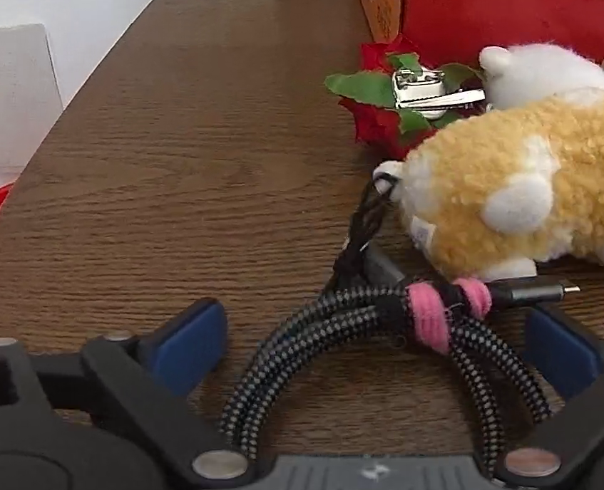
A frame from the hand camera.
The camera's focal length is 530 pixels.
The distance from the camera to point [31, 466] is 5.9 centimetres.
Looking through the camera, point [374, 35] is about 30.8 centimetres away.
The picture puts point [63, 308] at a depth of 17.4 centimetres.
The z-distance from the camera to point [596, 70] is 18.7 centimetres.
Relative to the camera, point [169, 413] sits at a depth of 7.7 centimetres.
Point [19, 303] is more remote from the camera than point [129, 402] by 9.5 centimetres.
